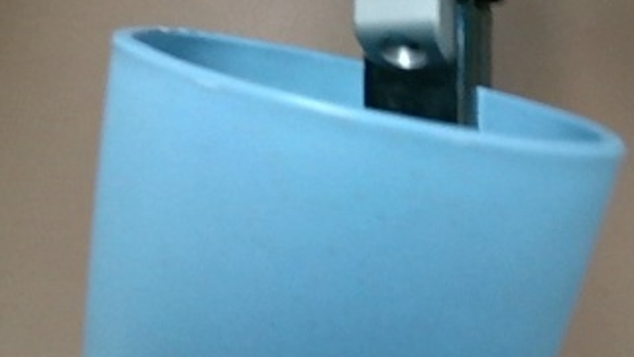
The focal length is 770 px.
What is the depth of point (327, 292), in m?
0.087
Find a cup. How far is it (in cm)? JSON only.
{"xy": [335, 283], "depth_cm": 8.6}
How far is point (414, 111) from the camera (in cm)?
14.5
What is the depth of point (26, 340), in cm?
42.2
